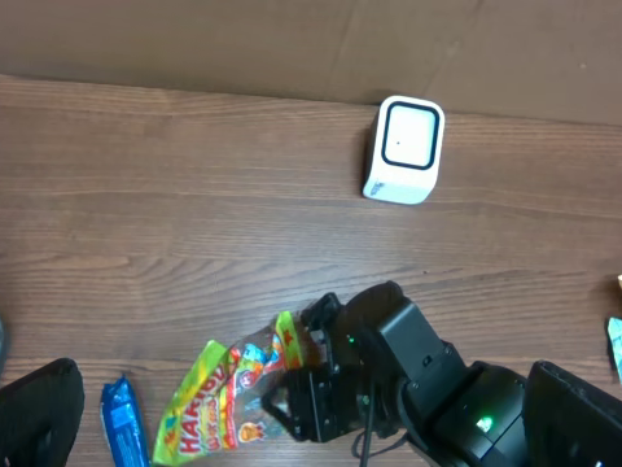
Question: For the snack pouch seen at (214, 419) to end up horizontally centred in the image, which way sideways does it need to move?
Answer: right

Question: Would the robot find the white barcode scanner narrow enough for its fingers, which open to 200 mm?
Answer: yes

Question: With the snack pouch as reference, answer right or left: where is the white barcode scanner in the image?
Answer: right

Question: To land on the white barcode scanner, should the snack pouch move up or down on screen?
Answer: up

